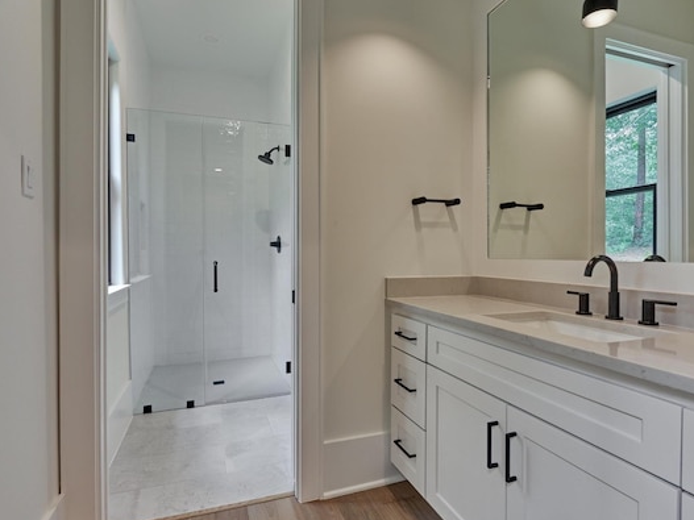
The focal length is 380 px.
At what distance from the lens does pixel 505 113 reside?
189cm

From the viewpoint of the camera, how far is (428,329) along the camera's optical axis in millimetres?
1519

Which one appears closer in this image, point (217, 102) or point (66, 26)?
point (66, 26)

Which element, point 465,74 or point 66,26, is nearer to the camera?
point 66,26

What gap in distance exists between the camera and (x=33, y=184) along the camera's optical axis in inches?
44.8

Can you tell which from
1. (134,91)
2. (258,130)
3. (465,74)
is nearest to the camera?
(465,74)

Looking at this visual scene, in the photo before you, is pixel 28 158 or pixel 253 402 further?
pixel 253 402

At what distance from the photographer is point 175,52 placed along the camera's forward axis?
10.9 ft

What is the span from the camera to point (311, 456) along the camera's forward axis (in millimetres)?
1688

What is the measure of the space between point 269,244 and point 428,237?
6.06 ft

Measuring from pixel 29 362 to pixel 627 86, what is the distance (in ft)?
7.20

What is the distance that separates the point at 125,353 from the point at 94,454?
1.11 m

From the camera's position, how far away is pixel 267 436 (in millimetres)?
2269

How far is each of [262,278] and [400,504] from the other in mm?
2218

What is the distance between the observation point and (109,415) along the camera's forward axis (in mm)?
1908

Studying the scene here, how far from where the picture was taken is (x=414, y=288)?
188 centimetres

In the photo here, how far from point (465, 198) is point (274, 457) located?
1.70 m

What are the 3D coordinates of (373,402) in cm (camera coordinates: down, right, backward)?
(68, 12, -183)

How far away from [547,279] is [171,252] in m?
2.72

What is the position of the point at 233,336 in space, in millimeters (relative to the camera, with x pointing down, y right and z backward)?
(675, -1007, -3341)

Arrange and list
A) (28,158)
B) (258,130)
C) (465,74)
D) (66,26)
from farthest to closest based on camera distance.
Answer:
(258,130), (465,74), (66,26), (28,158)

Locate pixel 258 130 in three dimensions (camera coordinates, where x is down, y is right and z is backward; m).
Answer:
(-1.15, -0.79, -3.35)

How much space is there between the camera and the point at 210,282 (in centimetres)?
324
